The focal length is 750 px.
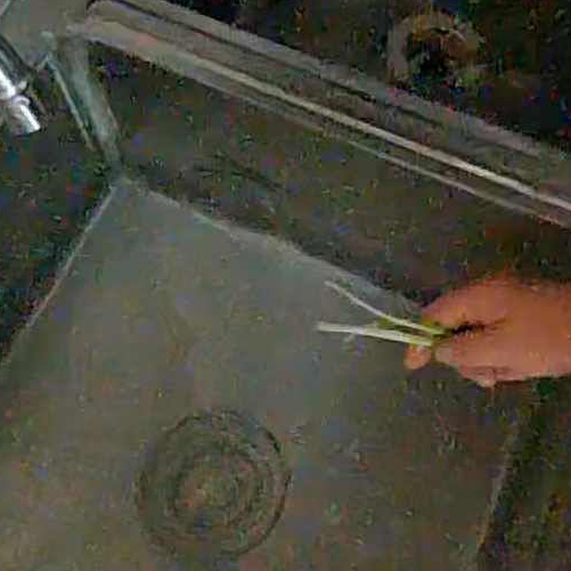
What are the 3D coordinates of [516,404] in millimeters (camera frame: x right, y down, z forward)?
(143, 73, 474)

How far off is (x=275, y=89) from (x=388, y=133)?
8.5 centimetres

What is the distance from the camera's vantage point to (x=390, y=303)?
50.4 centimetres

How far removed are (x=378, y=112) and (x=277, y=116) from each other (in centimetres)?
7.0

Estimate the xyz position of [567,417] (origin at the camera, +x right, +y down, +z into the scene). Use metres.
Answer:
(0.169, 0.079, 0.464)

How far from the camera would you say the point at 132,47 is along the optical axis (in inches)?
21.21

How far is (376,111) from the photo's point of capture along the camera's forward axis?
519 mm

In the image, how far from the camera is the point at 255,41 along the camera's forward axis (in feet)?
1.772

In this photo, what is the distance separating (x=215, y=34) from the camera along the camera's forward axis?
1.781ft

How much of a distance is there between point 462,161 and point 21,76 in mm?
309

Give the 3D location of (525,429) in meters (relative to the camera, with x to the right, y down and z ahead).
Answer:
(0.147, 0.088, 0.472)

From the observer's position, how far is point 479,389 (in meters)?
0.486

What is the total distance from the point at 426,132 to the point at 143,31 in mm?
218

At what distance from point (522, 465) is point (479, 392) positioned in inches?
1.97

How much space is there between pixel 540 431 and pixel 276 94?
282 mm

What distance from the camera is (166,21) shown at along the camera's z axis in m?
0.544

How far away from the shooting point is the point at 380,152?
51.0 centimetres

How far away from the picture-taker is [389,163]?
511 mm
